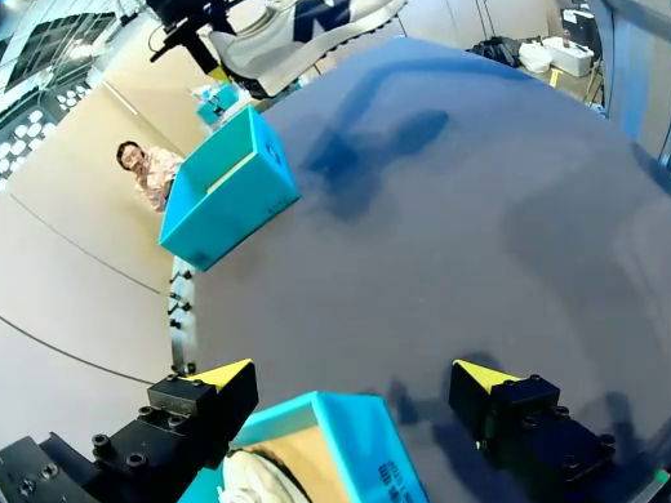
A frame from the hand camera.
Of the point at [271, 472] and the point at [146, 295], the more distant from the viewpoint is the point at [146, 295].
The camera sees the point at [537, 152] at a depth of 342mm.
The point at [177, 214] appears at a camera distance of 616mm.
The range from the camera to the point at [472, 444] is 215mm.
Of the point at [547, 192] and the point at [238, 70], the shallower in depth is the point at [238, 70].
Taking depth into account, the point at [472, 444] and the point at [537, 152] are 442mm apart.
